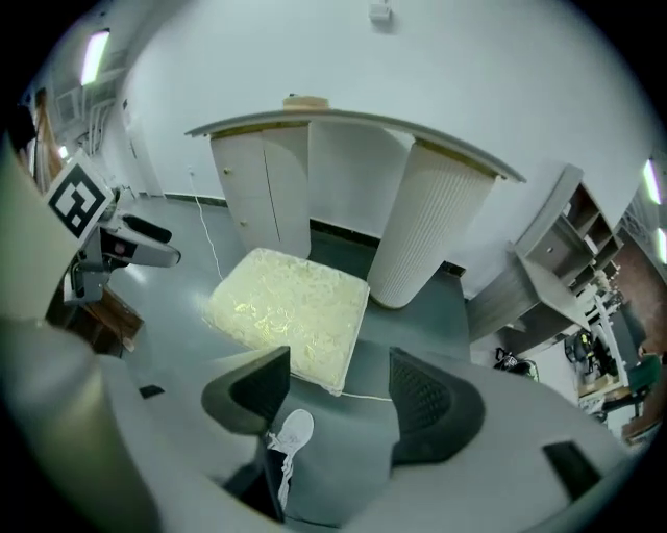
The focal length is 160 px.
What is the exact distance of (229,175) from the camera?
1.474 ft

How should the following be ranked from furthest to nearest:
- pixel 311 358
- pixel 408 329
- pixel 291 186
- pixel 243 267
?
pixel 408 329, pixel 291 186, pixel 243 267, pixel 311 358

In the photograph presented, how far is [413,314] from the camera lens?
836 mm

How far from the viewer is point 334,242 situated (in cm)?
108.8

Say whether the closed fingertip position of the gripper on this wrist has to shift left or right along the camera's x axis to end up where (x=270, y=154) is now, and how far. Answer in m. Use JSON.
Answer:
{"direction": "left", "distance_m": 0.206}

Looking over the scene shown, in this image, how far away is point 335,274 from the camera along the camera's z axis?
1.268 feet

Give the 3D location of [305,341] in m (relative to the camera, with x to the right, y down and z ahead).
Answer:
(-0.057, 0.142, 0.291)

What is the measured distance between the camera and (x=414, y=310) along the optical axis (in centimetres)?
85.1

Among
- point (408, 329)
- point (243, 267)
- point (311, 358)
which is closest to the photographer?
point (311, 358)

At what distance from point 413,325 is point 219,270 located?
119.2cm

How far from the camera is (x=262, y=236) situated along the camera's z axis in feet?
2.18

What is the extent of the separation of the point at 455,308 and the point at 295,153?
122.3 centimetres

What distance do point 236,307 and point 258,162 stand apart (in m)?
0.46

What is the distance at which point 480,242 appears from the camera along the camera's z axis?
0.78 metres

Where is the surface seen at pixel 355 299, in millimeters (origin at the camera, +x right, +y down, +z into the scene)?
(48, 68, 356)

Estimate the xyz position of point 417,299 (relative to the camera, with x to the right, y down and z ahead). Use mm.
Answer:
(506, 182, 895)

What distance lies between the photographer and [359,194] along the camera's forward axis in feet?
2.84

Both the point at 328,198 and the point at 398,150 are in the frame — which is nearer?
the point at 398,150

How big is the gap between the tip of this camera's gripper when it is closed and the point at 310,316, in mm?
224

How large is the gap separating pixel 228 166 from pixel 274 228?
305 millimetres

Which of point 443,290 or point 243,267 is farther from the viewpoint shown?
point 443,290

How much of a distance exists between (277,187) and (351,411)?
3.207 ft

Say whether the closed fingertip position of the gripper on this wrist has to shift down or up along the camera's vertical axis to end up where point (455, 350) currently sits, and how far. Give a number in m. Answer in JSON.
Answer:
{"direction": "down", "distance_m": 0.412}

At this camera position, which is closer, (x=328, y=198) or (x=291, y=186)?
(x=291, y=186)

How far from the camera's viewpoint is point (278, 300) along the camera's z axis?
33.5 centimetres

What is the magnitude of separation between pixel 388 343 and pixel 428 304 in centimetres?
37.4

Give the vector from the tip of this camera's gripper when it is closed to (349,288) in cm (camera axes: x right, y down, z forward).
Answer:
(4.2, -0.7, 26.3)
